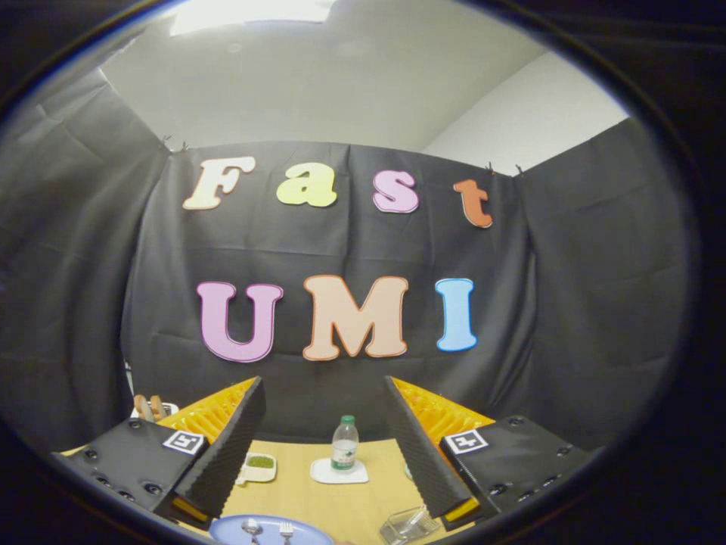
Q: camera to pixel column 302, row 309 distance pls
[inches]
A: 29.2 inches.
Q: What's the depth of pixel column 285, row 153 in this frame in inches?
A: 36.8 inches.
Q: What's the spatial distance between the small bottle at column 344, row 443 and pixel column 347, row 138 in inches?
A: 106.0 inches.
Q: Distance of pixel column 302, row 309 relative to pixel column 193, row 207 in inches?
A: 25.5 inches.
